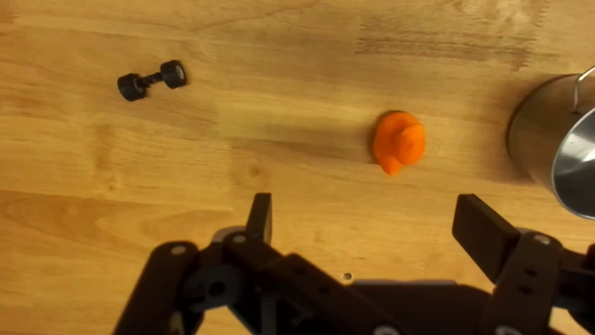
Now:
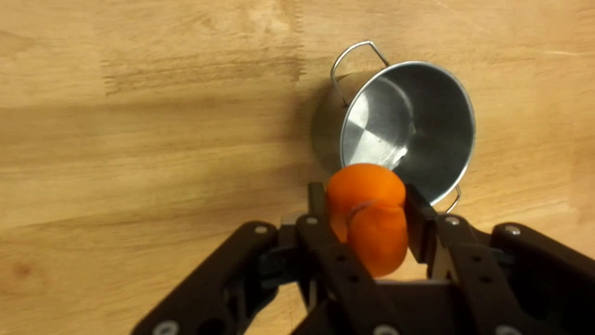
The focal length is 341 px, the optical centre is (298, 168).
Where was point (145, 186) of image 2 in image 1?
[357, 132]
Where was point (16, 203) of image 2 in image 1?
[267, 122]
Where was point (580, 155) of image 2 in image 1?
out of view
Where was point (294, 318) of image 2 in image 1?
[428, 268]
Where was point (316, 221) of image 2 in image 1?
on the gripper
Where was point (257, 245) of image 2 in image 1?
on the gripper
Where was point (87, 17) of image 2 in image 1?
out of view
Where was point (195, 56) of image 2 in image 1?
[436, 33]
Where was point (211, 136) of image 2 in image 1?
[422, 104]
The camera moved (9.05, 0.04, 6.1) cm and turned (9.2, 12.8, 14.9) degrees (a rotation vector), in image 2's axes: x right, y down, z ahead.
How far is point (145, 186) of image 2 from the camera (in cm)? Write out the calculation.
Match in image 1: (357, 132)
Lens distortion: small
Corrected for the turn = (357, 132) rotated by (-9.2, -12.8, -14.9) degrees = (277, 183)
Shift in x = 277 - 145 = 132 px
Pixels from centre = 277 - 298 = -21 px
Depth = (focal length * move right - pixels from centre * move ahead) / shift = (341 * 9.05 - (-21) * 6.1) / 132 = (3086.05 - (-128.1)) / 132 = 3214.15 / 132 = 24.3 cm
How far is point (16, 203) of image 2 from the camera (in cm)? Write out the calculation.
Match in image 1: (267, 122)
Lens distortion: small
Corrected for the turn = (267, 122) rotated by (-9.2, -12.8, -14.9) degrees = (184, 196)
Shift in x = 184 - 16 = 168 px
Pixels from centre = 184 - 298 = -114 px
Depth = (focal length * move right - pixels from centre * move ahead) / shift = (341 * 9.05 - (-114) * 6.1) / 168 = (3086.05 - (-695.4)) / 168 = 3781.45 / 168 = 22.5 cm
